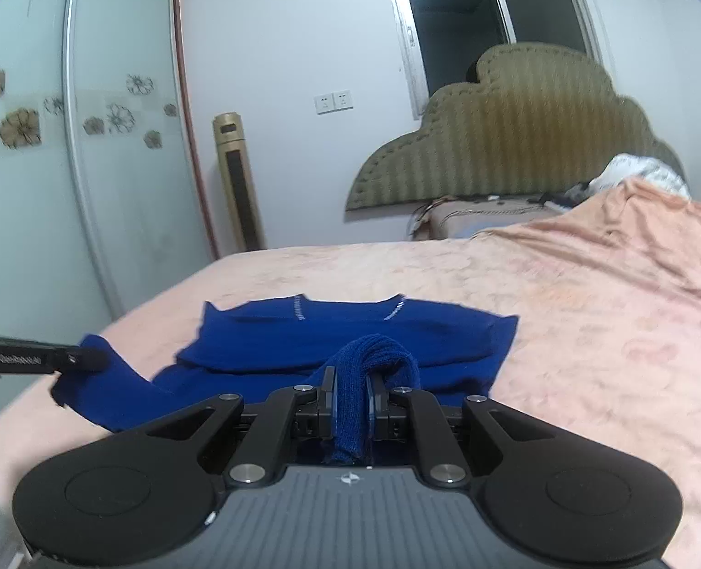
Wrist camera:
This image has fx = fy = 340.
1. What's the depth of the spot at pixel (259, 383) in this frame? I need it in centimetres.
Close to 37.9 cm.
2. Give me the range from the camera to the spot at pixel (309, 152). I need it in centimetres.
The spot at pixel (309, 152) sits about 154.9 cm away.
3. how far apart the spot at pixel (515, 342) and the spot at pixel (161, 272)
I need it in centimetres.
My estimate is 137.3 cm.
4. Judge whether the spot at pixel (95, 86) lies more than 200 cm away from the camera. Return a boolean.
false
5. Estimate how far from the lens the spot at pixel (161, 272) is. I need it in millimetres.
Roughly 1301 mm from the viewpoint.
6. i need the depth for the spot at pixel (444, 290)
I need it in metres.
I'd estimate 0.546 m.
